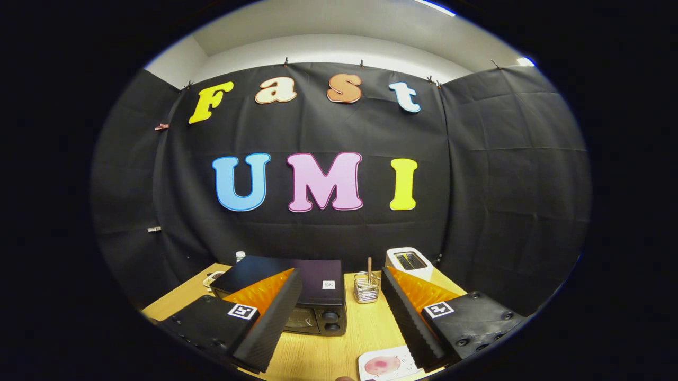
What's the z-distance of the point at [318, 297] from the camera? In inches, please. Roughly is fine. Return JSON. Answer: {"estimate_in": 12}
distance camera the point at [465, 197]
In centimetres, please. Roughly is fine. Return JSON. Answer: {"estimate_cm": 88}
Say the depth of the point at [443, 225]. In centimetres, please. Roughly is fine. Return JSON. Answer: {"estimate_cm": 97}
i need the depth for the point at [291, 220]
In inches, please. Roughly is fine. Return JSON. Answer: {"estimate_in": 32}
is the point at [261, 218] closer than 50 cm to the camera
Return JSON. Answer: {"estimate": false}
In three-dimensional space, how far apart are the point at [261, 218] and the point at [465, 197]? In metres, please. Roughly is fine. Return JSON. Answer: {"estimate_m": 1.16}
